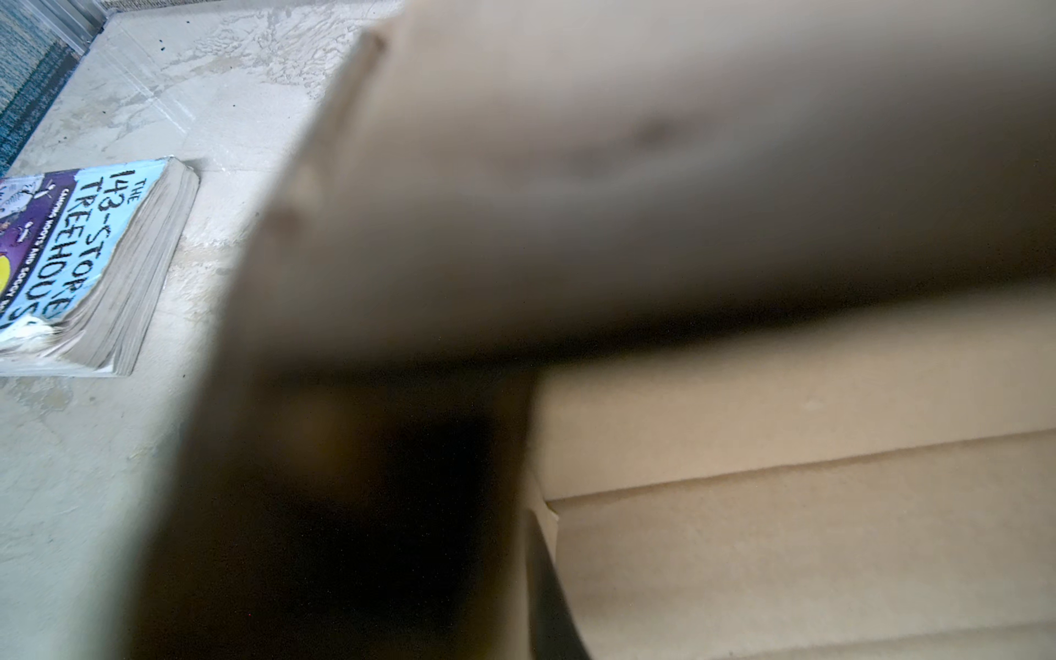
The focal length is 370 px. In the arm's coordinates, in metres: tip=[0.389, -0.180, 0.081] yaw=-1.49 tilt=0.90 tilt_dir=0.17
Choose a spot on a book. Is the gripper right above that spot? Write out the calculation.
Book: pixel (93, 223)
Spot straight below the gripper: (520, 519)
Offset right in the picture ~ -0.246 m
Offset up in the picture ~ 0.145 m
Picture right, in the arm's axes = (cos(yaw), sin(yaw)) = (cos(-1.49), sin(-1.49)) = (0.081, -0.997)
Picture up, in the arm's axes = (-sin(yaw), cos(yaw)) = (0.997, 0.081)
Move = offset right * picture right + offset up * picture up = -0.246 * (0.081, -0.997) + 0.145 * (0.997, 0.081) = (0.125, 0.257) m
Goal = tip + move = (0.389, -0.180) + (0.125, 0.257) = (0.514, 0.077) m
Length of the move = sqrt(0.125**2 + 0.257**2) = 0.286 m
Lined up (within 0.02 m)? 0.286 >= 0.02, so no
